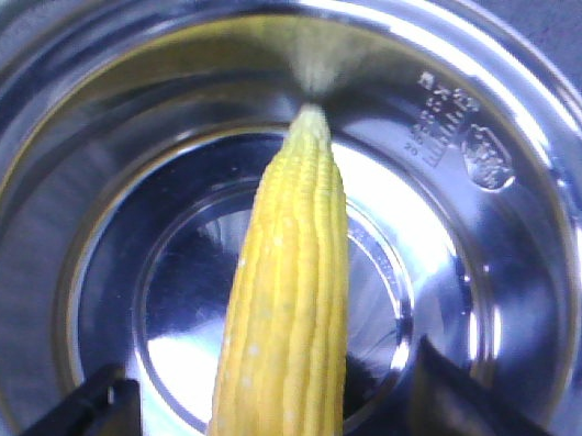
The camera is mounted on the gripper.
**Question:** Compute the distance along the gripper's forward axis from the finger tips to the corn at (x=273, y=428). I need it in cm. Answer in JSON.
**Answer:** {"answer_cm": 3.9}

